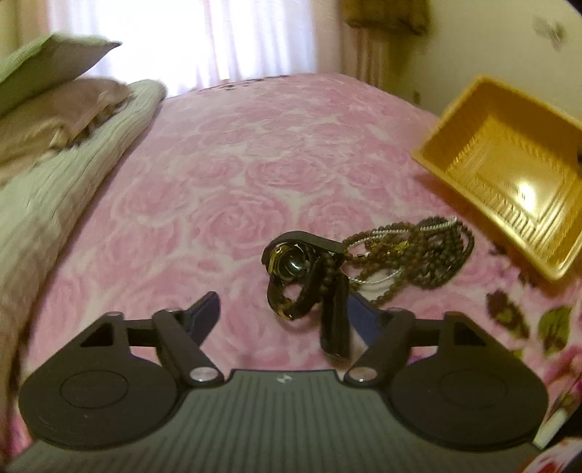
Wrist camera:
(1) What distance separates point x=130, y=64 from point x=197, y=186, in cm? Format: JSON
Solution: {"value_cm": 172.4}
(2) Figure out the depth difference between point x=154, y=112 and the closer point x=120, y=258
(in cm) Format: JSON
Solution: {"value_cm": 62.9}
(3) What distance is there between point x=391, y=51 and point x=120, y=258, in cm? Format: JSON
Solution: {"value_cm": 219.7}
